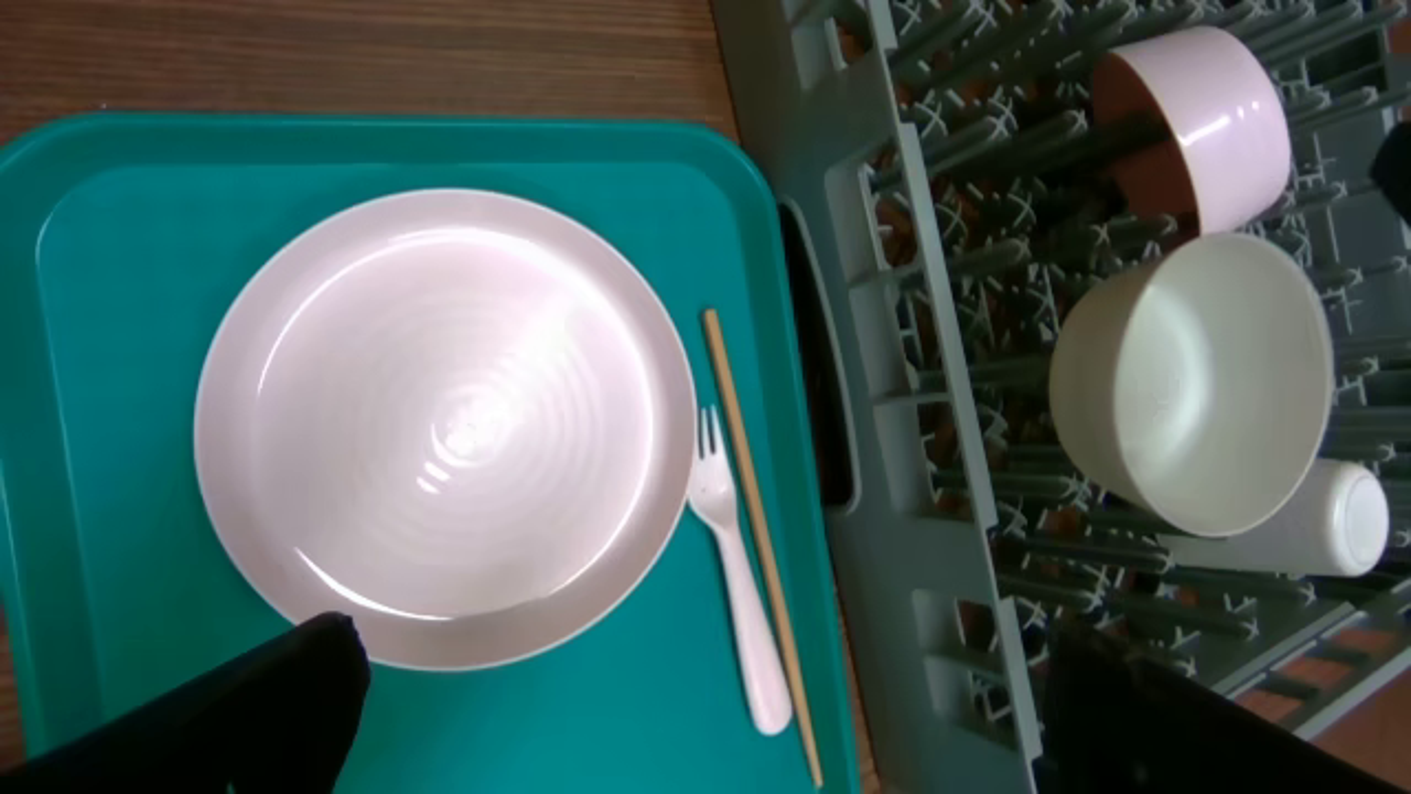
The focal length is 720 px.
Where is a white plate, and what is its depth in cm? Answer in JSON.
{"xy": [448, 395], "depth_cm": 29.0}
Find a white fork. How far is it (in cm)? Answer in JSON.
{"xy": [713, 481], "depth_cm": 33.2}
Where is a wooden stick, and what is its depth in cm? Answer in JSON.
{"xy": [708, 318], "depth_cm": 33.7}
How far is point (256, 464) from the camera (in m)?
0.258
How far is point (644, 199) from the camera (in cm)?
33.4
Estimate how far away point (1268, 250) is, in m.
0.277
